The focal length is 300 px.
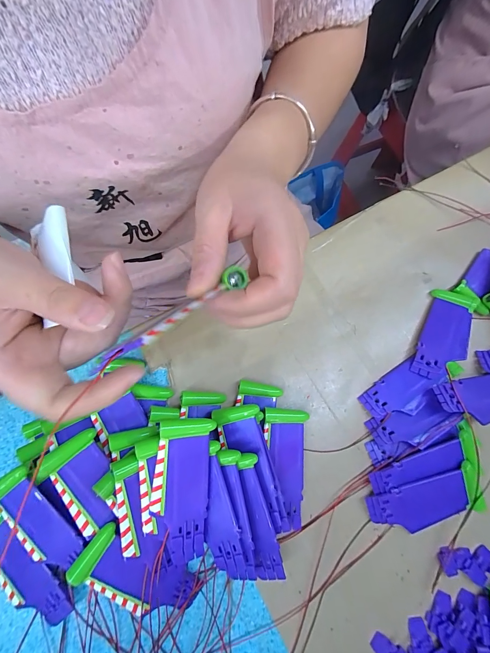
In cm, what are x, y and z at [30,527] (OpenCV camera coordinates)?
(-14.8, 13.9, 20.8)

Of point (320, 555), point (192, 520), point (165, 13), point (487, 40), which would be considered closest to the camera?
point (165, 13)

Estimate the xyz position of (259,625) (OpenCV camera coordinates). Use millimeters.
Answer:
(11, 219, 219)

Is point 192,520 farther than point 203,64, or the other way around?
point 192,520

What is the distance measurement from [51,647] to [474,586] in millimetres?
311

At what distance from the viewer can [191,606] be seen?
8.66 inches

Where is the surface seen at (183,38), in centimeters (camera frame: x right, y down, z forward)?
(-3.2, -15.3, 15.9)

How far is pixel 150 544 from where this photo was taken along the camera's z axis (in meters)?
0.20

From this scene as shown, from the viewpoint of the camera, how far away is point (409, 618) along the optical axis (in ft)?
0.73

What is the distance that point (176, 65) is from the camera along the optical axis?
0.541ft

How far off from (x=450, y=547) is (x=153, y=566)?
22.2 cm

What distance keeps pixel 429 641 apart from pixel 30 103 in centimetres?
43.5

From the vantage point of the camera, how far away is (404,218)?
0.32 m

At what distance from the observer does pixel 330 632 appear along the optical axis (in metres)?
0.22

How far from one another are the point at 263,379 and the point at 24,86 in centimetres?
24.8

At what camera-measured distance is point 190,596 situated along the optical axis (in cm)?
21.8

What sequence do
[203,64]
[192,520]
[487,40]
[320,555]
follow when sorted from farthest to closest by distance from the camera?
1. [487,40]
2. [320,555]
3. [192,520]
4. [203,64]

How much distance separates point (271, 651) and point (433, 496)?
165mm

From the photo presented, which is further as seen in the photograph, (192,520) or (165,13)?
(192,520)

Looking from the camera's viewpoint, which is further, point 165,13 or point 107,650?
point 107,650

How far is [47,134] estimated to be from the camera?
174 millimetres

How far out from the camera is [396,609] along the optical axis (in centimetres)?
22.4

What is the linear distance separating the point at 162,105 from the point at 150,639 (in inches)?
13.82
